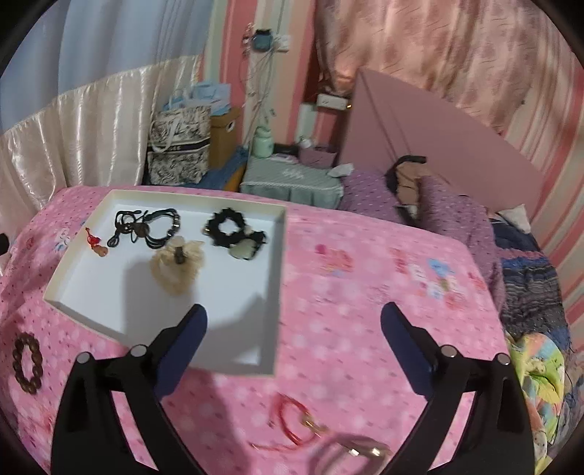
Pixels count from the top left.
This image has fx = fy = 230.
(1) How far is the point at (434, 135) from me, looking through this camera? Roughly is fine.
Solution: Estimated at 95 centimeters.
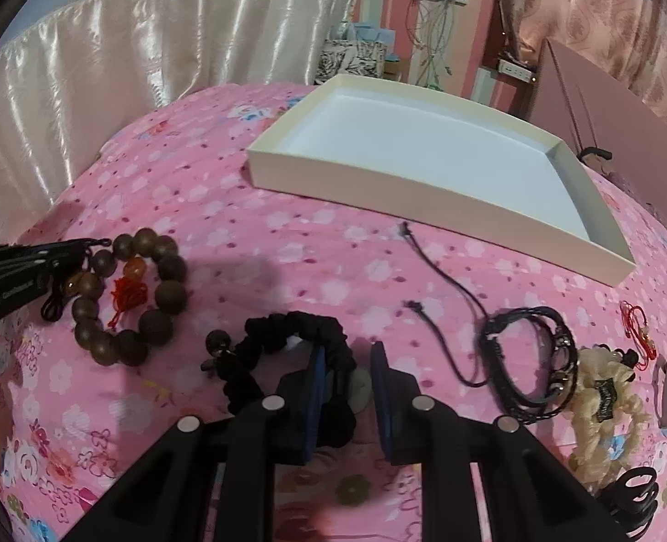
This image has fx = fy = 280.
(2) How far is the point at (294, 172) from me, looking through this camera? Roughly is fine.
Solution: Estimated at 19 centimeters.
